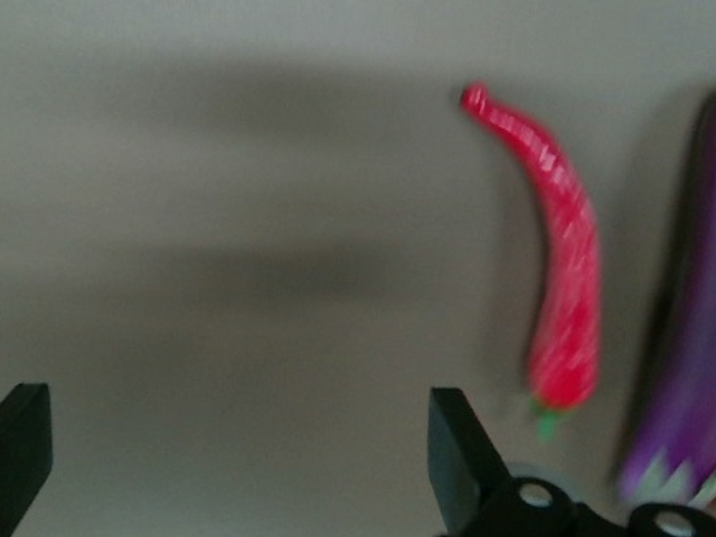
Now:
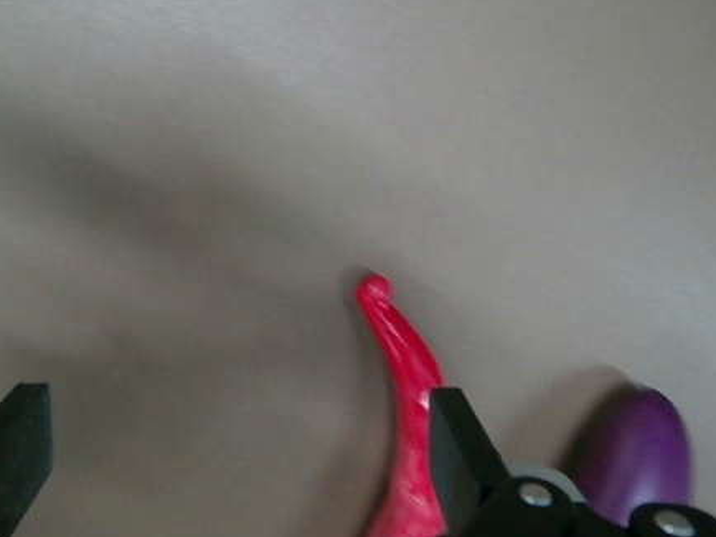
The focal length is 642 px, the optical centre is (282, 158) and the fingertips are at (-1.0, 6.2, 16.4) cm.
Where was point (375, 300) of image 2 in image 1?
[477, 103]
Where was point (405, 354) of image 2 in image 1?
[515, 135]
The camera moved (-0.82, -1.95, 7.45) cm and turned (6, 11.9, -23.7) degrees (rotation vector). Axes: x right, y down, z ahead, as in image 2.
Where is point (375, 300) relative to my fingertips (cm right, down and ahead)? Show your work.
Match in image 1: (477, 103)
Lens distortion: small
With the camera's turn undone = (477, 103) rotated by (-6, -11.9, 23.7) degrees = (334, 223)
Shift in y = 223 - 300 = -77 px
Pixels from centre = 223 - 158 = 65 px
Depth = (focal length · move down - pixels from centre · move ahead) / shift = (642 · (-1.95) - 65 · 7.45) / (-77) = (-1251.9 - 484.25) / (-77) = -1736.15 / (-77) = 22.5 cm
Right of the camera = (x - centre x) · depth / focal length = (375 - 282) · 22.5 / 642 = 3.3 cm
Down from the camera = (y - centre y) · depth / focal length = (300 - 158) · 22.5 / 642 = 5.0 cm
Offset = (right, down, depth) - fingertips = (3.3, 5.0, 22.5) - (-1.0, 6.2, 16.4) = (4.3, -1.2, 6.1) cm
Between the fingers? no
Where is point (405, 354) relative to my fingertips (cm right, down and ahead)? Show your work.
Match in image 1: (515, 135)
Lens distortion: small
With the camera's turn undone = (515, 135) rotated by (-6, -11.9, 23.7) degrees = (354, 265)
Shift in y = 265 - 354 = -89 px
Pixels from centre = 265 - 158 = 107 px
Depth = (focal length · move down - pixels from centre · move ahead) / shift = (642 · (-1.95) - 107 · 7.45) / (-89) = (-1251.9 - 797.15) / (-89) = -2049.05 / (-89) = 23.0 cm
Right of the camera = (x - centre x) · depth / focal length = (405 - 282) · 23.0 / 642 = 4.4 cm
Down from the camera = (y - centre y) · depth / focal length = (354 - 158) · 23.0 / 642 = 7.0 cm
Offset = (right, down, depth) - fingertips = (4.4, 7.0, 23.0) - (-1.0, 6.2, 16.4) = (5.4, 0.8, 6.6) cm
Between the fingers? no
